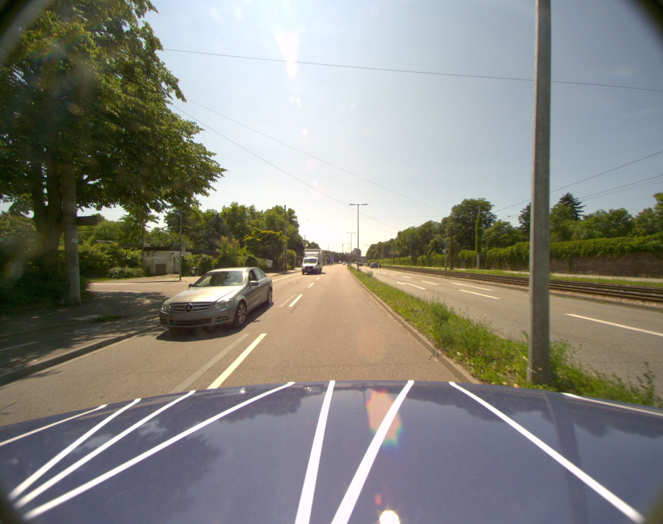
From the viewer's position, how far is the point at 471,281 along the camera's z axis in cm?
1941

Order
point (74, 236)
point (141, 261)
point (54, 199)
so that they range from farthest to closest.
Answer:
point (141, 261) > point (54, 199) > point (74, 236)

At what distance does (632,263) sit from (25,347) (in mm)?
33177

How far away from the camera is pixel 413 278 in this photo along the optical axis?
2264 centimetres

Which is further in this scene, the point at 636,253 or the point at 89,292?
the point at 636,253

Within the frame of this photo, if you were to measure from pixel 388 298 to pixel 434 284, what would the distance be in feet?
32.6

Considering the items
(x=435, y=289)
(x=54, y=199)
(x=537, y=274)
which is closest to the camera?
(x=537, y=274)

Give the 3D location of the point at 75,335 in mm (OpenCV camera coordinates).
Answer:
(-6296, 1738, 5700)

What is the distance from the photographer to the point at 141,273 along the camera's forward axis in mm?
24607

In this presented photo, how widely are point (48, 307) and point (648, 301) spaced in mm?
23035

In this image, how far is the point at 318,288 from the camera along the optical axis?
14133 millimetres

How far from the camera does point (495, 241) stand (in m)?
38.6

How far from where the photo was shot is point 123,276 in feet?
74.6

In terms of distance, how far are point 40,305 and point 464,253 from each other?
48.8m

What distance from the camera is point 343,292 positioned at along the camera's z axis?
42.0 ft

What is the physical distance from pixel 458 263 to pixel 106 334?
49626 millimetres

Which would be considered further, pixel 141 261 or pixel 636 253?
pixel 141 261

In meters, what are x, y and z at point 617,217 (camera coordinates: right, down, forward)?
(66.06, -10.81, 54.05)

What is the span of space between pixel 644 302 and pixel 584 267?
16.5 meters

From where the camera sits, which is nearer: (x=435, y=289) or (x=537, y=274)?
(x=537, y=274)

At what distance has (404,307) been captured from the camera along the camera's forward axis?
7.72m

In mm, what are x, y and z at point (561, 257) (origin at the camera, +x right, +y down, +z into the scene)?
(23770, -768, 24188)

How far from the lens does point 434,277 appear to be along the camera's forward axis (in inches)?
934
